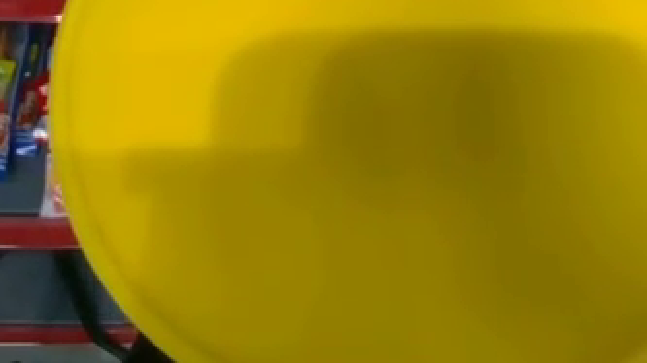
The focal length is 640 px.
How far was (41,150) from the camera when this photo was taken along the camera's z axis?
70.5 centimetres

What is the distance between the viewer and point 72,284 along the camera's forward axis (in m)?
1.057

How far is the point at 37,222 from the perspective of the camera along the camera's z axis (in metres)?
0.684

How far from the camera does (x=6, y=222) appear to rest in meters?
0.680

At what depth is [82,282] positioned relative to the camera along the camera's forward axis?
106.3cm
